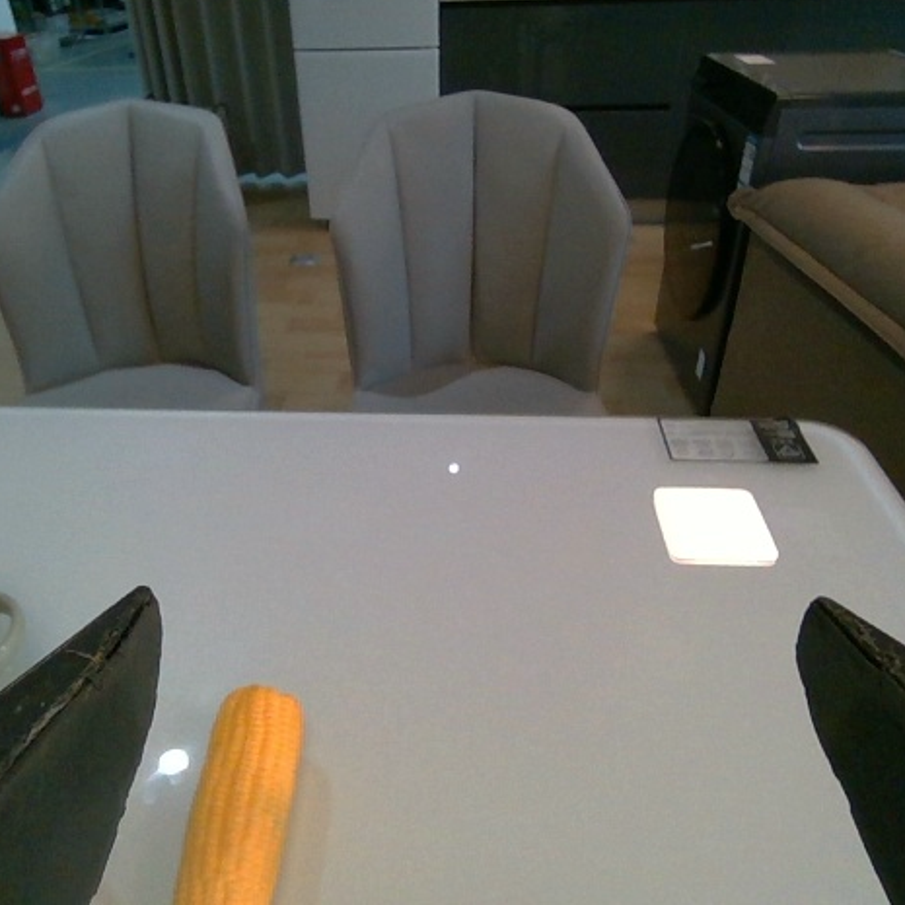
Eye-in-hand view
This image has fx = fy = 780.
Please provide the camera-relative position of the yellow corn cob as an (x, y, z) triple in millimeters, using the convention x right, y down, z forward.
[-87, 189, 372]

